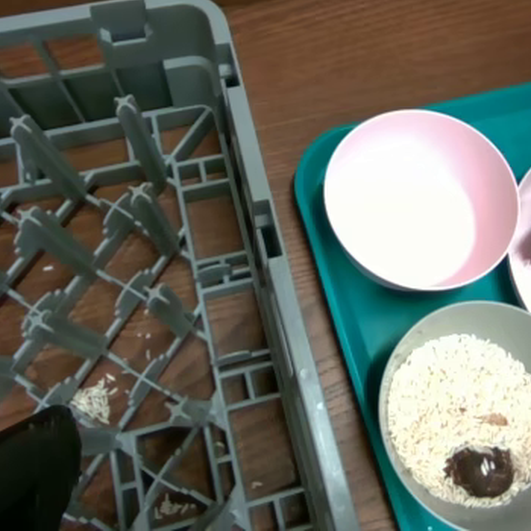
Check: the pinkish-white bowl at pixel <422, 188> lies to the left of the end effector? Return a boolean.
False
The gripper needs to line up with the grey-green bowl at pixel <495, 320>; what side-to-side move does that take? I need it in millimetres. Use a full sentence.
The horizontal offset in the image from the tool tip to the grey-green bowl at pixel <495, 320> is 104 mm to the right.
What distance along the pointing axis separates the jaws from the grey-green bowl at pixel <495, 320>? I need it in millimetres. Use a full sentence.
Counting only the direction the gripper points, the grey-green bowl at pixel <495, 320> is ahead of the jaw tips by 171 mm.
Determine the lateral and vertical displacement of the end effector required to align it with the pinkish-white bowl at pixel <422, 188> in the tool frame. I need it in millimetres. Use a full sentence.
The sideways and vertical offset from the gripper's axis to the pinkish-white bowl at pixel <422, 188> is 73 mm to the right and 33 mm down.
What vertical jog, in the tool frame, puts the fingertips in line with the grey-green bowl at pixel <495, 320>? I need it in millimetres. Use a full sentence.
In gripper coordinates, the vertical correction needed to align with the grey-green bowl at pixel <495, 320> is 86 mm down.
